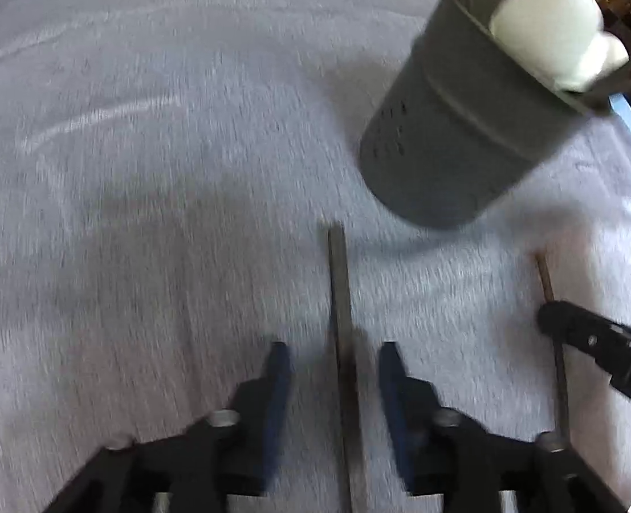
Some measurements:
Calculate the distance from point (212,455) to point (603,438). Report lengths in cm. approx. 23.4 centimeters
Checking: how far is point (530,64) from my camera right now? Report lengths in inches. approx. 3.0 inches
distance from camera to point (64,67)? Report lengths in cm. approx. 15.5 centimeters
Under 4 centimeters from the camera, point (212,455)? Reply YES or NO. NO
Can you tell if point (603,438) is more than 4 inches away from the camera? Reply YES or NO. YES
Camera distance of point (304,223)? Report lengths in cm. approx. 15.0 centimeters
